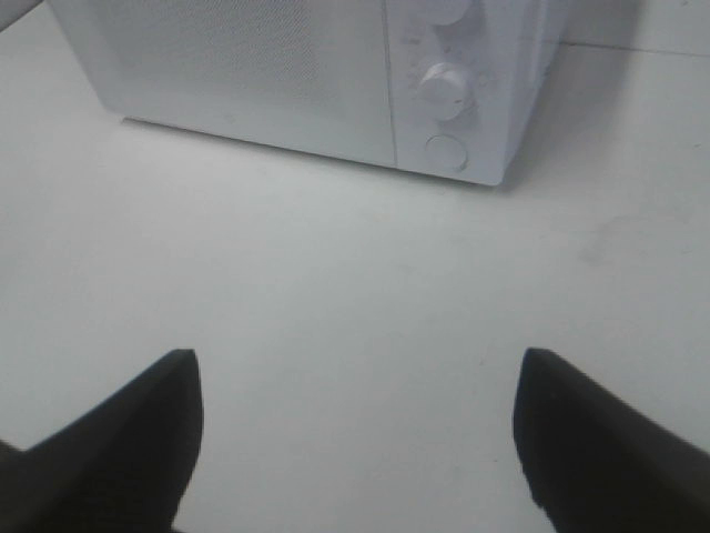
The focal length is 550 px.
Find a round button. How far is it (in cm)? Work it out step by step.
Position in the image: (447, 154)
Edge pixels: (427, 147), (467, 157)
Size in pixels = √((467 − 427)² + (157 − 147)²) = 41 px
Physical size ≈ 3.5 cm
Depth = focal length × physical size / size in pixels = 550 × 3.5 / 41 = 47.0 cm
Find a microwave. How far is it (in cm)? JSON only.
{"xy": [417, 86], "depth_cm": 41.9}
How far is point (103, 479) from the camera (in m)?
0.078
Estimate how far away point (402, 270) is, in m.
0.442
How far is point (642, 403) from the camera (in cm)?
34.8
